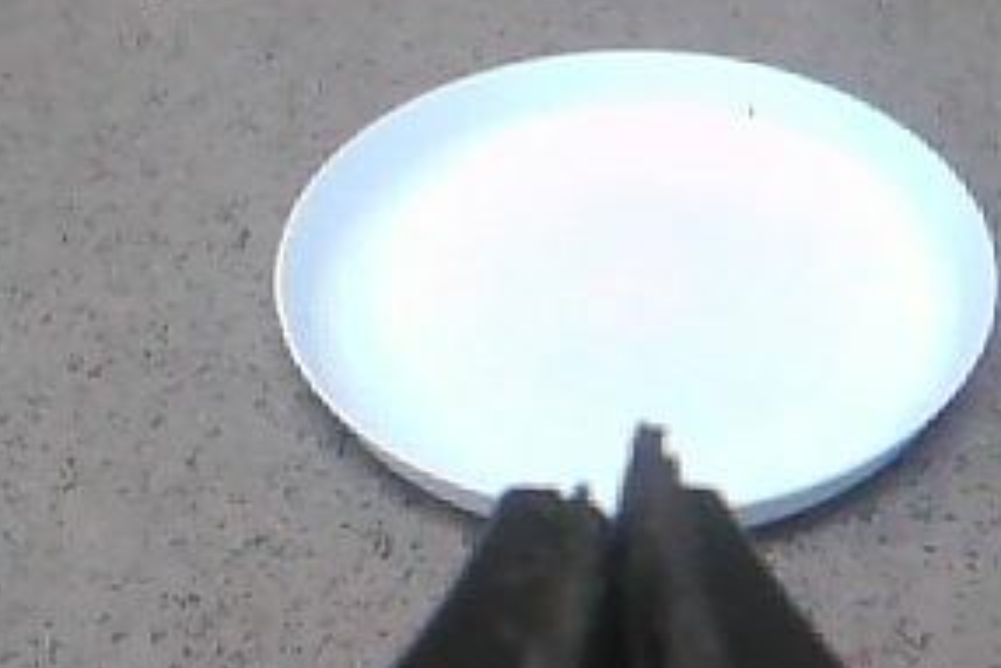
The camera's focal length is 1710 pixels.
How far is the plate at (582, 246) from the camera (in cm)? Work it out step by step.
Physical size: about 18.2 cm
Edges: (277, 265), (994, 302)
Size in the image = sqrt((994 - 277)^2 + (302 - 265)^2) = 718 px
Distance = focal length * physical size / size in the image = 1710 * 18.2 / 718 = 43.3 cm
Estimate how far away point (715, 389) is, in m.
0.429
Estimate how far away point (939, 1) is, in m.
0.574
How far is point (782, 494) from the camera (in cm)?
38.0
